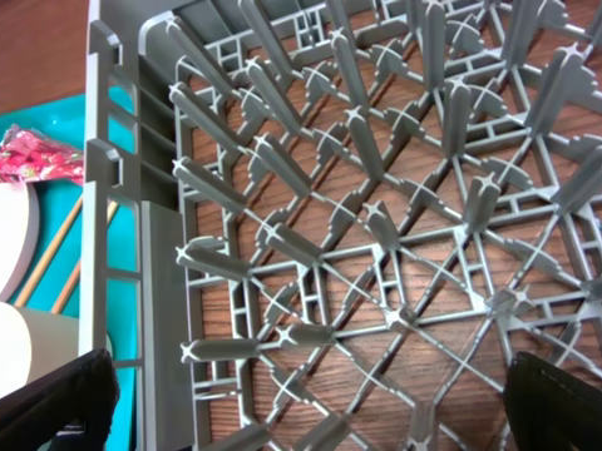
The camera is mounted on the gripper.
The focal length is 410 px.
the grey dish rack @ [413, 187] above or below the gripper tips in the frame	Above.
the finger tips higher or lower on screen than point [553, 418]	Higher.
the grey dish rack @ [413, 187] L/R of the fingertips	Right.
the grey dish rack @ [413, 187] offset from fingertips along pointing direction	7 in.
